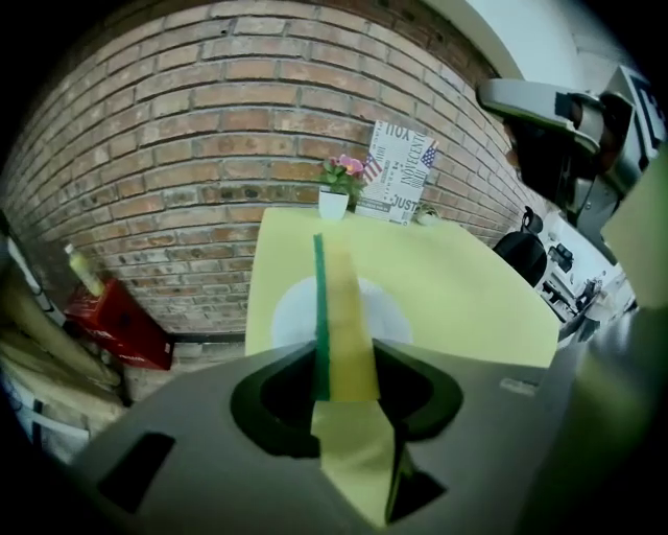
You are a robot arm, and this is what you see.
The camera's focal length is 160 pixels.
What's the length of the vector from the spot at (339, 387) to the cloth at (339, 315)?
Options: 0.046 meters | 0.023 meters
0.046 meters
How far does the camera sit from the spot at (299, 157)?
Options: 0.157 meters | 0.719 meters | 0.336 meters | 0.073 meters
0.336 meters
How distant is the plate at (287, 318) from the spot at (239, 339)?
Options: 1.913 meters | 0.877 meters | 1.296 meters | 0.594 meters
0.877 meters
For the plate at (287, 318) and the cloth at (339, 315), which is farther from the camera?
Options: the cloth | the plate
the plate
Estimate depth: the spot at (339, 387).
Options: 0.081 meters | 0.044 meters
0.081 meters
